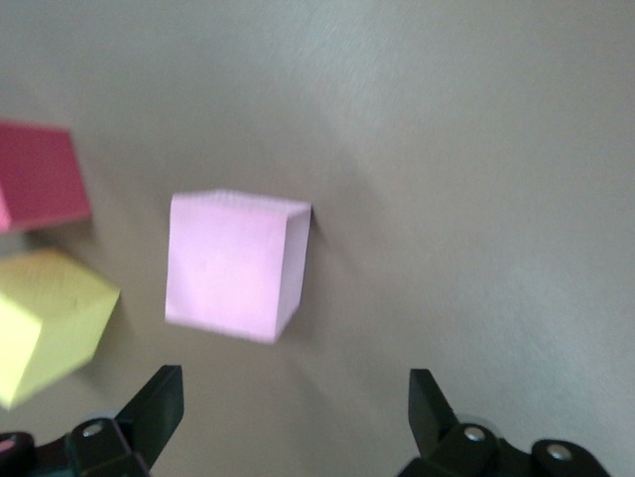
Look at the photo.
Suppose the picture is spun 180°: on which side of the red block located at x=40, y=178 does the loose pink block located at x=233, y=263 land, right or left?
left
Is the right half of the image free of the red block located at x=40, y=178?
yes
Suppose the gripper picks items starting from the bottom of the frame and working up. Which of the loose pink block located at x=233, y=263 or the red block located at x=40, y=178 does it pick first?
the loose pink block
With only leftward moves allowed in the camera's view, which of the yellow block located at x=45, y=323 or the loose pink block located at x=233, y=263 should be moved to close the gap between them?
the loose pink block
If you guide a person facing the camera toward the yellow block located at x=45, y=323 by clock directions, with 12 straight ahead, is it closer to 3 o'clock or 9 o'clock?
3 o'clock
